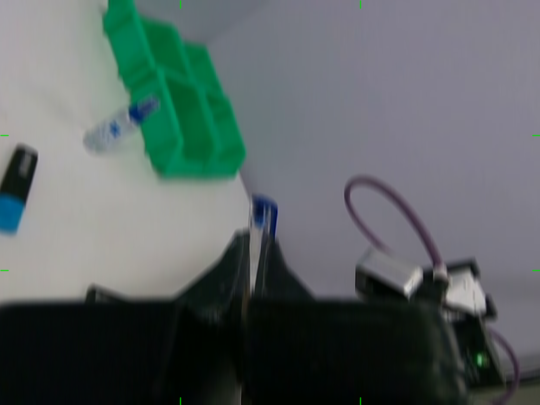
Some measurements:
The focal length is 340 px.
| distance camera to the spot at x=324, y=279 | 85.3 cm. |
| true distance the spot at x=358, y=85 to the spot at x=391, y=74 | 7.5 cm. |
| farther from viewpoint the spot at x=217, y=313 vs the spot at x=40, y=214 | The spot at x=40, y=214. |
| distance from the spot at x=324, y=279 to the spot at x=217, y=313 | 82.2 cm. |
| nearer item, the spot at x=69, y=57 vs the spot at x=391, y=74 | The spot at x=69, y=57. |
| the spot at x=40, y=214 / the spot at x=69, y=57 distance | 27.3 cm. |
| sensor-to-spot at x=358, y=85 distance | 79.7 cm. |
